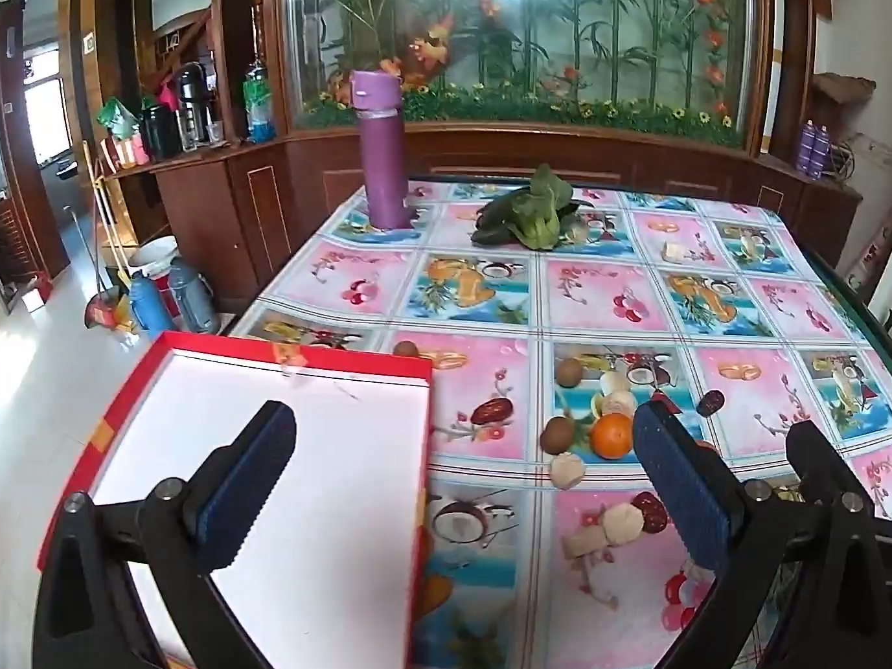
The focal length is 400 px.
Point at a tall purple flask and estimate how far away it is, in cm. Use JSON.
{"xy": [375, 90], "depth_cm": 44.6}
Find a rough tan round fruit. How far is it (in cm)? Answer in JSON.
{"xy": [558, 436], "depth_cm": 25.1}
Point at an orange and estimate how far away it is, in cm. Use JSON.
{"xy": [613, 430], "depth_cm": 24.5}
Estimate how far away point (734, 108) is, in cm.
113.7
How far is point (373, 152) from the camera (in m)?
0.497
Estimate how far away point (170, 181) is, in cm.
123.1
